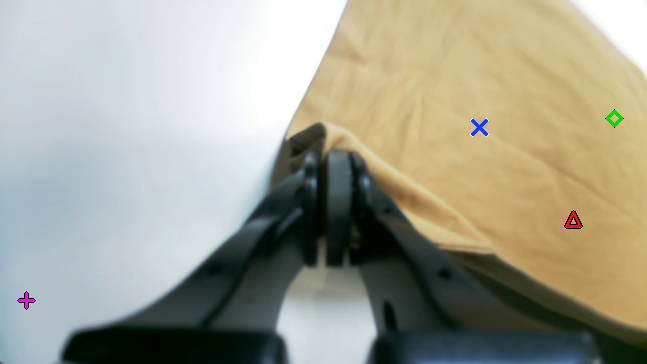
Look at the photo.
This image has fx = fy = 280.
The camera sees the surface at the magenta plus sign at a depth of 15.3 cm.
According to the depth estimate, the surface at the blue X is 24.8 cm from the camera.
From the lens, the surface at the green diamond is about 28.5 cm away.
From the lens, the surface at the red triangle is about 26.7 cm away.
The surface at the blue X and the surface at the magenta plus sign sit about 34.5 cm from each other.
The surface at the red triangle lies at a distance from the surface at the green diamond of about 12.3 cm.
